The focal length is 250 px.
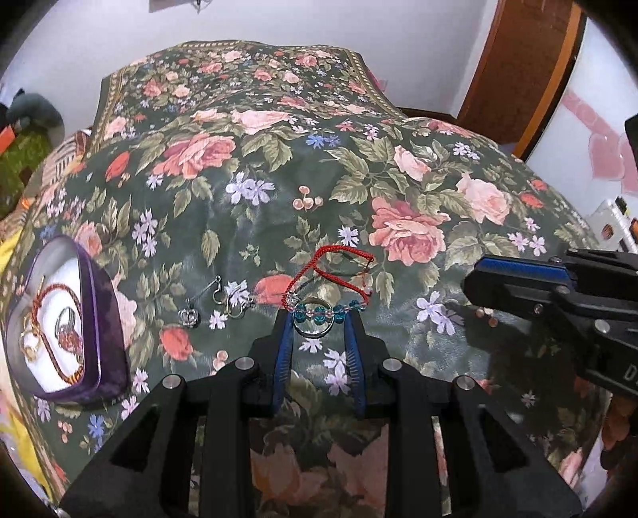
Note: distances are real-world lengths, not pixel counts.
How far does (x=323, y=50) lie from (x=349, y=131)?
24.67 inches

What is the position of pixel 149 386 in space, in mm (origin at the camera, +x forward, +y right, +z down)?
(87, -85, 65)

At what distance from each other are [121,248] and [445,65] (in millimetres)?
2171

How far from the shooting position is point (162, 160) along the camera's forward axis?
140 millimetres

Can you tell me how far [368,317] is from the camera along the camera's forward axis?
12.6 cm

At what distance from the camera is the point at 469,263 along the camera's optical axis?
0.429 feet

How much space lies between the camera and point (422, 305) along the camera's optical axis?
0.129 metres

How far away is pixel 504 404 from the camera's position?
0.084m

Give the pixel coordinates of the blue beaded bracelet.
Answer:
(325, 309)

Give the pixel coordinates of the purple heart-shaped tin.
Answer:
(101,319)

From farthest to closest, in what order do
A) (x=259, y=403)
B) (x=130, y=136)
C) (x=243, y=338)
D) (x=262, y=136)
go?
(x=130, y=136) → (x=262, y=136) → (x=243, y=338) → (x=259, y=403)

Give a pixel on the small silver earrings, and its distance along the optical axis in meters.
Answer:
[189, 316], 0.112 meters

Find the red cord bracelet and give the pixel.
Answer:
(333, 265)

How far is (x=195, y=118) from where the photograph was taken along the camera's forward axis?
177 millimetres

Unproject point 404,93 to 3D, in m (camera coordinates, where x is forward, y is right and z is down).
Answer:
(1.471, 0.635, -1.235)

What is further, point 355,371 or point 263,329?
point 263,329

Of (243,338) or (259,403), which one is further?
(243,338)

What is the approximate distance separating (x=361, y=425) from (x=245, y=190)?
0.461 ft

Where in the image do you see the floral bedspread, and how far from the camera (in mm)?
(399, 191), 168 mm

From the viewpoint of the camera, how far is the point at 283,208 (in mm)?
141

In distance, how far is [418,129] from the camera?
0.728ft

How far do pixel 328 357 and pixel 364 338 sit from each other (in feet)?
0.086
